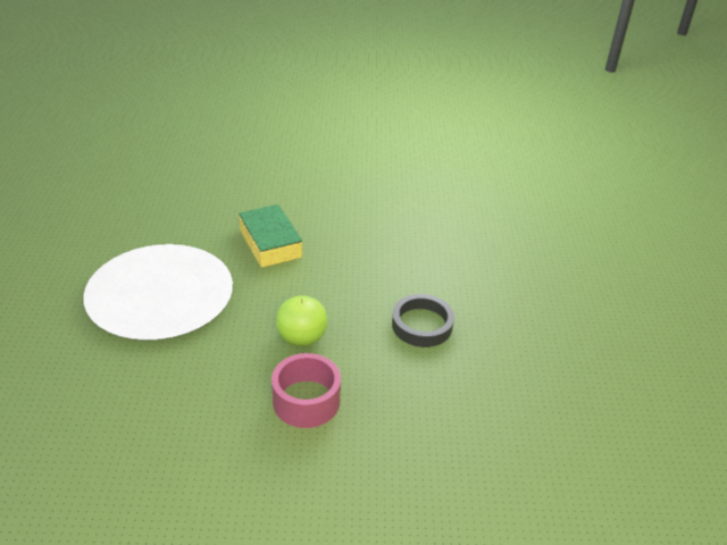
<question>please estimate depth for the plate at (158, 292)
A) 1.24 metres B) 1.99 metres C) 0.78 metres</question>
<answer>A)</answer>
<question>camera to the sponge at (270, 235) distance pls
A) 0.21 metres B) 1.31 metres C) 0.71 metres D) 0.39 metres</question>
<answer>B)</answer>
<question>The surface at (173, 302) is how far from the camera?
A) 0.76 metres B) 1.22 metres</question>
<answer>B)</answer>
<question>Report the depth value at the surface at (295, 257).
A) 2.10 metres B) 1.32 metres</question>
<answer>B)</answer>
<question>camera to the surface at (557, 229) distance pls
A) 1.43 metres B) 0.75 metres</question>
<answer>A)</answer>
